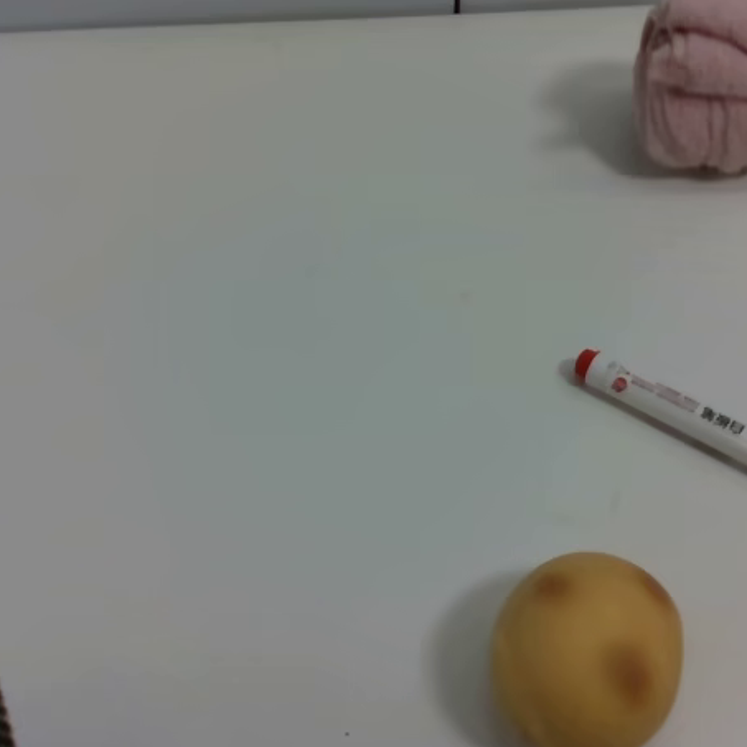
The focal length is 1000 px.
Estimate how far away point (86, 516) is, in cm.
42.7
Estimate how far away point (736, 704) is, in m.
0.376
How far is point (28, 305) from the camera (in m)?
0.508
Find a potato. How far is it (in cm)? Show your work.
Position in the image: (587, 635)
Edges: (493, 653), (681, 653)
Apparent span = 681 − 493 = 188 px
Actual span ≈ 6.5 cm
Depth = focal length × actual span ÷ apparent span = 1000 × 6.5 ÷ 188 = 34.6 cm
